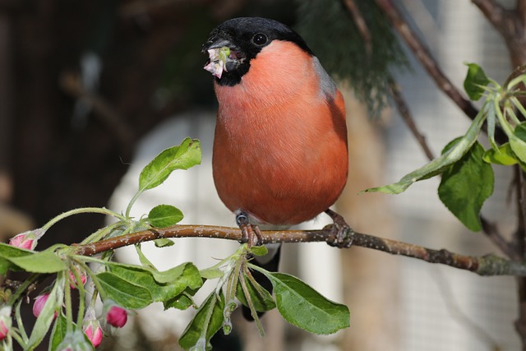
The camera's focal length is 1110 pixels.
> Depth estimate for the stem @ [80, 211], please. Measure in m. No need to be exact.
Approx. 0.49 meters
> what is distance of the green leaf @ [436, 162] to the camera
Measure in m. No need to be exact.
Approx. 0.52 meters
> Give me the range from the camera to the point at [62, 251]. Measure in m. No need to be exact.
Approx. 0.47 meters
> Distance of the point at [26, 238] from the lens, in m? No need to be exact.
Approx. 0.48 meters
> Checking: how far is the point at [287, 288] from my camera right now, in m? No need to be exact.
Approx. 0.52 meters
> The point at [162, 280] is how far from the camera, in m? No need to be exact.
Approx. 0.48 meters
